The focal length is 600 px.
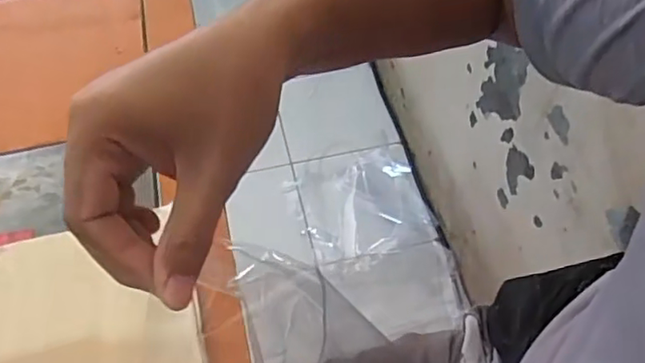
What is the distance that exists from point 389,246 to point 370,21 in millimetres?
1026

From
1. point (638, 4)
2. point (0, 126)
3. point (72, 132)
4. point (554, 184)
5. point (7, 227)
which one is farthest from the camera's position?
point (554, 184)

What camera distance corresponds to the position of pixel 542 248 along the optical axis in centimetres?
90.0

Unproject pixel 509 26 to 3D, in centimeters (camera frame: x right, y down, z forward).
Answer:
(13.5, -11.2, 43.2)

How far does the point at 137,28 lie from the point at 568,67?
0.43 meters

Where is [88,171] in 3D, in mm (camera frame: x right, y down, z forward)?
(-98, -4, 249)

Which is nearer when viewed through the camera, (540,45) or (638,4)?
(638,4)

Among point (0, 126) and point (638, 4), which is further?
point (0, 126)

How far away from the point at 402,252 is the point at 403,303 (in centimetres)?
12.5

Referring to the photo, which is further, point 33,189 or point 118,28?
point 118,28

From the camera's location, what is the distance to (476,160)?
3.626ft

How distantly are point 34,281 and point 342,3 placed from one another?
0.30 metres

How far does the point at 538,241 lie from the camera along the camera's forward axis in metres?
0.91

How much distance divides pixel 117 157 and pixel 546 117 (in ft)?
2.25

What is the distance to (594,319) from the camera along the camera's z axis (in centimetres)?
36.8

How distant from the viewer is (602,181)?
2.337 ft

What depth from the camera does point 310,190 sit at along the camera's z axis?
1.47 meters

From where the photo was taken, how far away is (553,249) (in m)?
0.87

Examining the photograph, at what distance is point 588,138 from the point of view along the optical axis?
722 millimetres

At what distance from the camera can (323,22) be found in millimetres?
323

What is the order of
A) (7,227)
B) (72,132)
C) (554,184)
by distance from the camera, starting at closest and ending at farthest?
(72,132)
(7,227)
(554,184)

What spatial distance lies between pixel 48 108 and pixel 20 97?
3.6 centimetres

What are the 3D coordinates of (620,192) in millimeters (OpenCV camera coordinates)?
(339, 12, 682)
